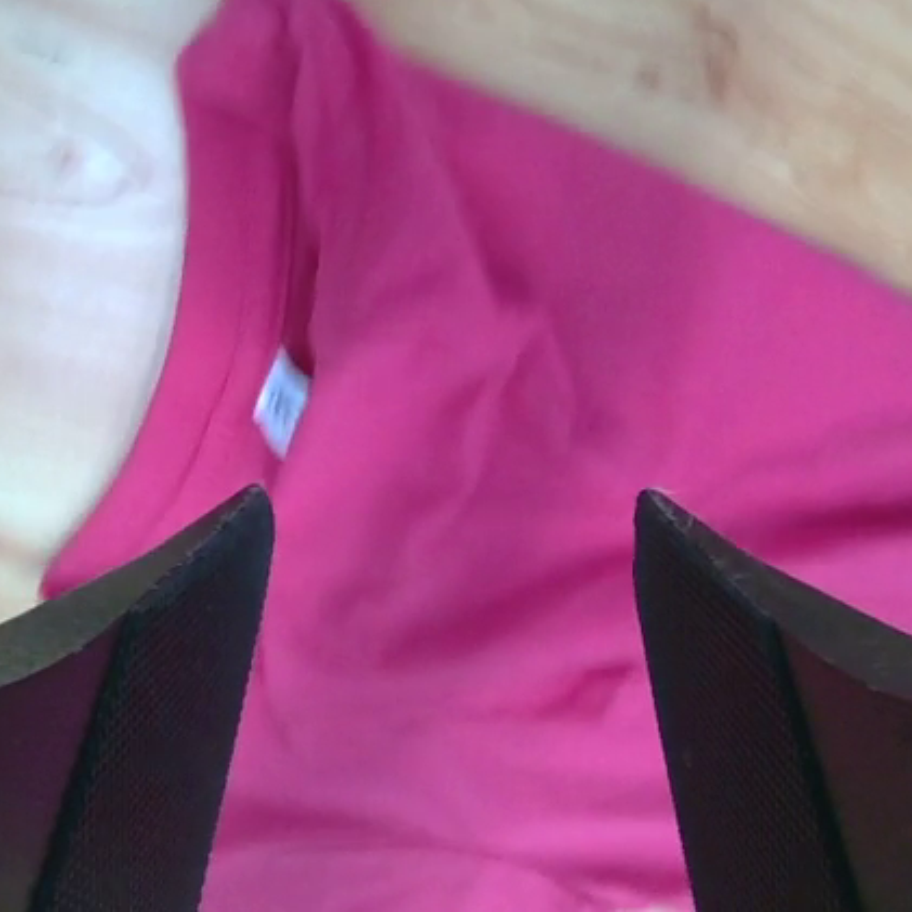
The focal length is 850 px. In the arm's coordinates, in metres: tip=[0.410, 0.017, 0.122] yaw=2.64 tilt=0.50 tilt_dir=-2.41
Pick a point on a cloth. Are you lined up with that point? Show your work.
Cloth: pixel (536, 328)
Where the gripper would land: (388, 331)
Offset right in the image ≈ 0.044 m
Offset up in the image ≈ -0.001 m
Image right, in the arm's axes = (cos(yaw), sin(yaw)) = (cos(2.64), sin(2.64)) = (-0.877, 0.481)
Image up, in the arm's axes = (-sin(yaw), cos(yaw)) = (-0.481, -0.877)
Move = offset right × image right + offset up × image up = 0.044 × (-0.877, 0.481) + (-0.001) × (-0.481, -0.877) = (-0.038, 0.022) m
New position = tip + move = (0.410, 0.017) + (-0.038, 0.022) = (0.372, 0.039) m
Length of the move = √((-0.038)² + 0.022²) = 0.044 m
Lined up (within 0.02 m)? 0.044 ≥ 0.02, so no
